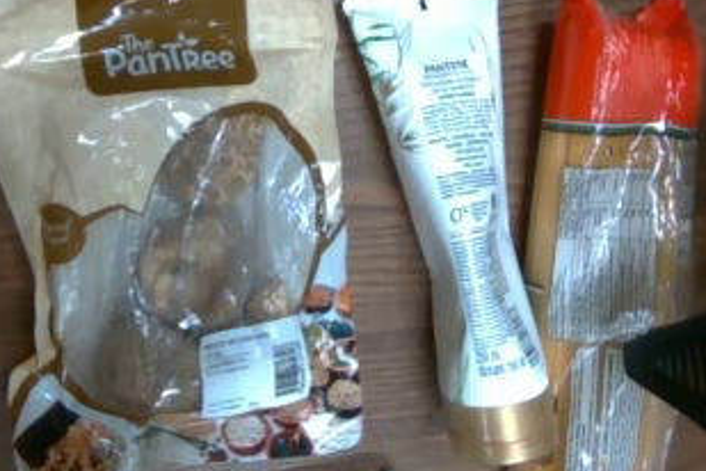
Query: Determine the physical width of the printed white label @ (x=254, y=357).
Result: ~0.045 m
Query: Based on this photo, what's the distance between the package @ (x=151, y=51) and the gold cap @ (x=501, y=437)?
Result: ~0.216 m
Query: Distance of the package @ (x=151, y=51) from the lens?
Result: ~0.300 m
